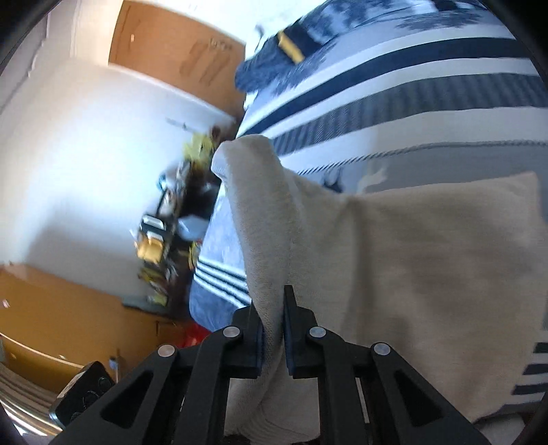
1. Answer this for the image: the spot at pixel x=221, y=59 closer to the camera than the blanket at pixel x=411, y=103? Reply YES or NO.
NO
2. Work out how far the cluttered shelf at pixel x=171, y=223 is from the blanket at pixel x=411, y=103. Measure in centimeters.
around 150.4 centimeters
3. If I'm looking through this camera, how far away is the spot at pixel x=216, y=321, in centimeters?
around 50.4 centimeters
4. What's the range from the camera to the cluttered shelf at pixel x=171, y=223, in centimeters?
around 139.8 centimeters
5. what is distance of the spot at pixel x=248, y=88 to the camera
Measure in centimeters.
around 86.9 centimeters
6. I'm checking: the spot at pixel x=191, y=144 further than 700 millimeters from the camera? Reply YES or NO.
YES
